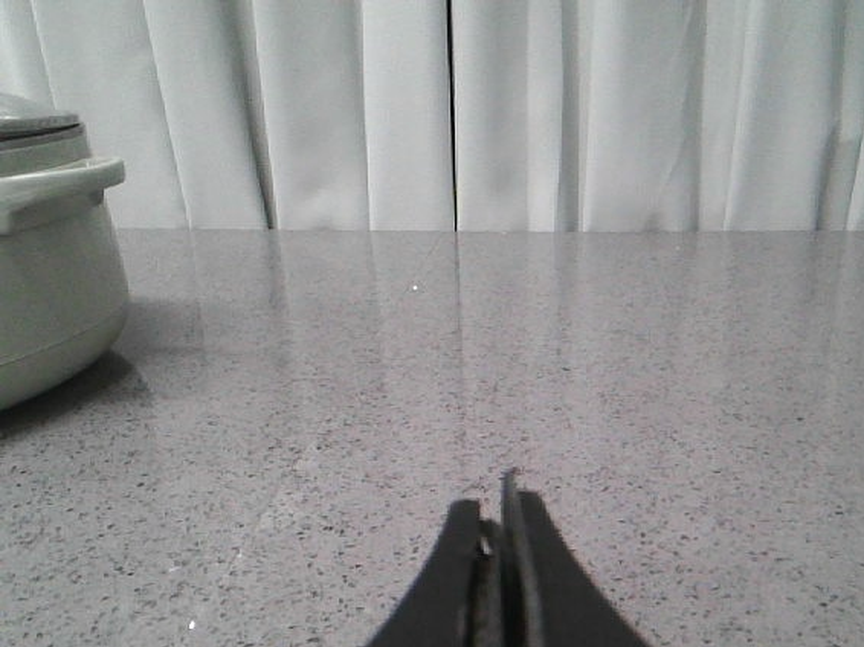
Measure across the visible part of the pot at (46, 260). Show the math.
Physical size ≈ 13.9 cm
Edge pixels: (64, 113), (64, 380)
Apparent size = 380 − 113 = 267 px
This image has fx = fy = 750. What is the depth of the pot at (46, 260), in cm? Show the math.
Depth = focal length × physical size ÷ apparent size = 750 × 13.9 ÷ 267 = 39.0 cm
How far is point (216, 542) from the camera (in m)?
0.29
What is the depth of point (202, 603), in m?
0.26
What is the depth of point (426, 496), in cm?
31.5
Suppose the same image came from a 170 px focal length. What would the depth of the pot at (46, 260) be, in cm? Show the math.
Depth = focal length × physical size ÷ apparent size = 170 × 13.9 ÷ 267 = 8.9 cm
